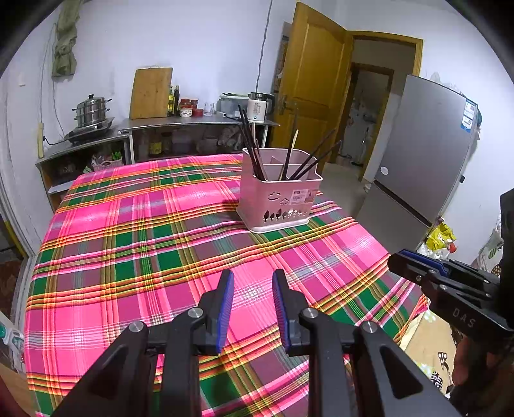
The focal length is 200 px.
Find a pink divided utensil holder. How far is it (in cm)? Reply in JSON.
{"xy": [273, 204], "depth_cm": 36.1}
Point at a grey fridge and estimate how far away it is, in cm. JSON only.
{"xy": [418, 175], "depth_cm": 79.7}
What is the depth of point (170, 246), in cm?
32.1
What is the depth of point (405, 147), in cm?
82.7
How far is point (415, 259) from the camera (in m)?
0.131
